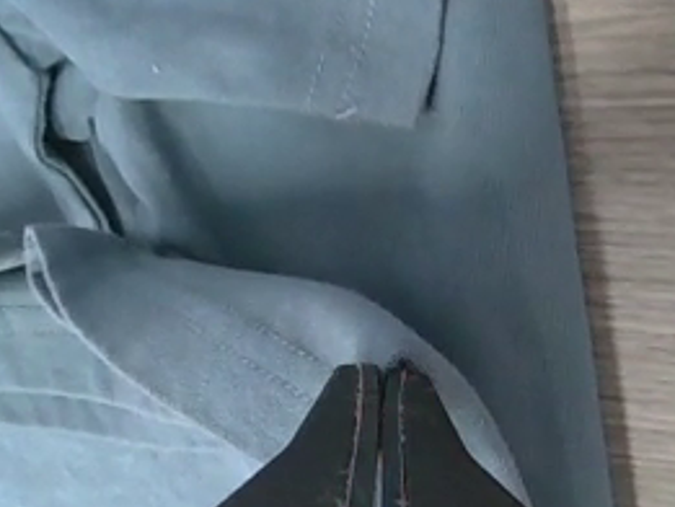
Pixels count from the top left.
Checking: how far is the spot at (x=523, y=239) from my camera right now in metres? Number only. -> 0.187
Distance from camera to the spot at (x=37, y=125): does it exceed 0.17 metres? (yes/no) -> yes
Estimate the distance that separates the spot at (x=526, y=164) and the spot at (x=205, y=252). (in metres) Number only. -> 0.080
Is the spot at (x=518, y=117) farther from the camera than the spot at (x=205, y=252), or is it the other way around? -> spot at (x=205, y=252)
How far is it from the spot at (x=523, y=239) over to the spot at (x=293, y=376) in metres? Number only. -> 0.049
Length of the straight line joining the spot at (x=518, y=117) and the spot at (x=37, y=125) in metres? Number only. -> 0.117
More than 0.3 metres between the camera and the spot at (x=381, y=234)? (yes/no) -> no
